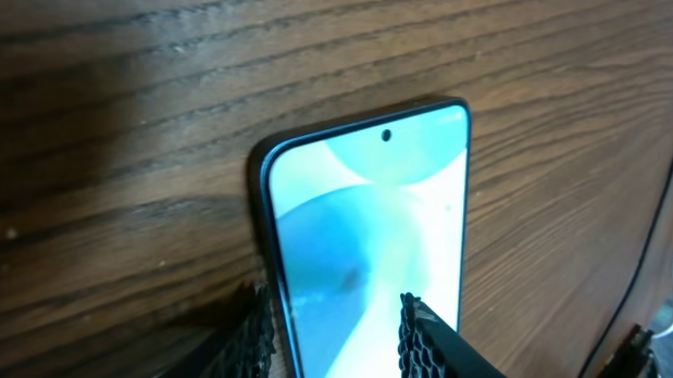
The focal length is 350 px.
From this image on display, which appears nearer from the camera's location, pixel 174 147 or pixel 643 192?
pixel 174 147

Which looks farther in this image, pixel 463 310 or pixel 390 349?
pixel 463 310

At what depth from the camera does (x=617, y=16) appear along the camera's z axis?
183 mm

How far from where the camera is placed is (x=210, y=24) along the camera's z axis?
0.073 meters

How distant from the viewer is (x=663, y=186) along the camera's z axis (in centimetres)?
35.0

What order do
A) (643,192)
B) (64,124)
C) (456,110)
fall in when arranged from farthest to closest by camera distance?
(643,192)
(456,110)
(64,124)

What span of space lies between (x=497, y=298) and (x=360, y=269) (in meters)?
0.120

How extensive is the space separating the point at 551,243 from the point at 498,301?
2.21 inches

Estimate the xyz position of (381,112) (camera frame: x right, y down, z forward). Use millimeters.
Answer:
(13, -23, 105)

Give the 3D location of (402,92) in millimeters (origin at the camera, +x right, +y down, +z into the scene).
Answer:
(20, -30, 108)

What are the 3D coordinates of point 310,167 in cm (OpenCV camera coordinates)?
(-0.6, -0.5, 8.6)

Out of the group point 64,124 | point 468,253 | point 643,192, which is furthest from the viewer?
point 643,192

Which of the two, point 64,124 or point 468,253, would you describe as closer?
point 64,124

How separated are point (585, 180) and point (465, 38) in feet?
0.520

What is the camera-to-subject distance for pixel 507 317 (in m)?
0.204

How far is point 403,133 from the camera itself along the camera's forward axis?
3.93 inches

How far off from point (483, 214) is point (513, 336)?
0.366ft

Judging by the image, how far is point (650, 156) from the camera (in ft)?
0.957

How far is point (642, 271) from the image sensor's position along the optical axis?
0.396 meters

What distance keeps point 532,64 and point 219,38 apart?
0.131 meters

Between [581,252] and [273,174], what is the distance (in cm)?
26.0

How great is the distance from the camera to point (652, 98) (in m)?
0.254

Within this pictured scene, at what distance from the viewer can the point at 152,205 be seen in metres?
0.075
